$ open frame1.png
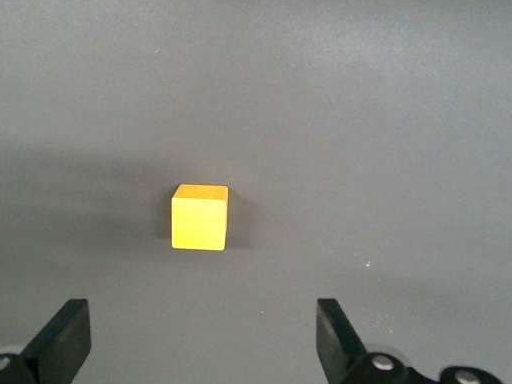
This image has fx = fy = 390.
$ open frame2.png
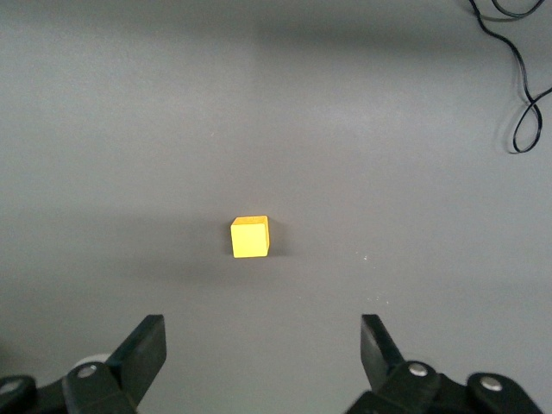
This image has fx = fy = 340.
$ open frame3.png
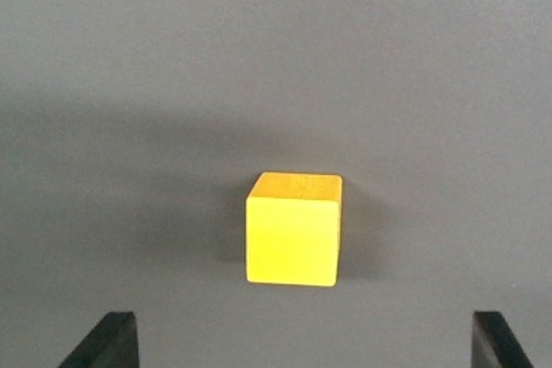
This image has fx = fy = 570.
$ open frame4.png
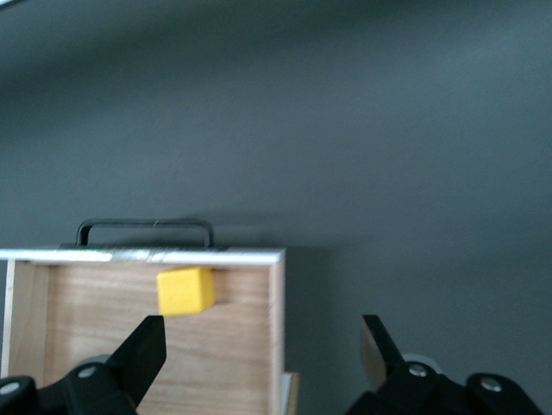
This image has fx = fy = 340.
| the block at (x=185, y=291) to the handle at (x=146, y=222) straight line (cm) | 17.7 |
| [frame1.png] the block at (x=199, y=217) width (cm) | 5.3 |
